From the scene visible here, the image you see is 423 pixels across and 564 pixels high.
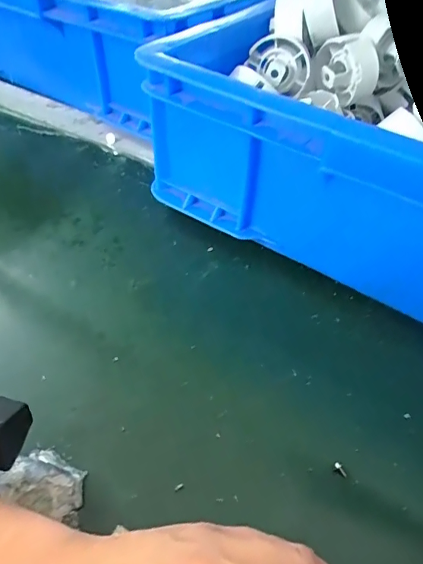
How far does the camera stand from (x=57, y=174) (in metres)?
0.432

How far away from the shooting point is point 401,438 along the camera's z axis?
0.917 feet

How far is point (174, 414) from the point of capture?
0.284 meters

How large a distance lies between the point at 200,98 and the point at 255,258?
134mm

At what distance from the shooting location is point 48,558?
0.177 m

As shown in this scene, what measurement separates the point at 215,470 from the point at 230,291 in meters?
0.135

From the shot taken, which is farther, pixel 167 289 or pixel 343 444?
pixel 167 289

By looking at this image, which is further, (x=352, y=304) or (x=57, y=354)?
(x=352, y=304)

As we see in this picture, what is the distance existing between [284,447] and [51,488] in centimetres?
13.7

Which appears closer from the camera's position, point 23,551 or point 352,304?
point 23,551

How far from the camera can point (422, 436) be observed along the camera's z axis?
280 millimetres

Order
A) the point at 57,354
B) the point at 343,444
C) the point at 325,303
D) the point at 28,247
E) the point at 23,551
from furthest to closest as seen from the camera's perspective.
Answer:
the point at 28,247, the point at 325,303, the point at 57,354, the point at 343,444, the point at 23,551

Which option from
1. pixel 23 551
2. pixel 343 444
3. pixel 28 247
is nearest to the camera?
pixel 23 551

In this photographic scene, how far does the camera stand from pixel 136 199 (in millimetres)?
405

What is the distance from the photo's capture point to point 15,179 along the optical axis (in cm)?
43.6

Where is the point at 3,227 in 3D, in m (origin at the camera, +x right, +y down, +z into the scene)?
(-0.185, -0.049, 0.398)

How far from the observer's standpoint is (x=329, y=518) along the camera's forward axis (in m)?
0.249

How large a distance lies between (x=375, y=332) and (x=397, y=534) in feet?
0.434

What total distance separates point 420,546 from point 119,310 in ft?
0.780

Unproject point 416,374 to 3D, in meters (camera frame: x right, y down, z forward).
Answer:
(0.142, 0.064, 0.308)

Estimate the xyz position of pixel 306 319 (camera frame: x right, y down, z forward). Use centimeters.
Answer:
(7.1, 2.8, 33.2)

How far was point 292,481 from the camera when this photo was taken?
26.0 cm

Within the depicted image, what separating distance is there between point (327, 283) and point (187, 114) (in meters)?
0.165
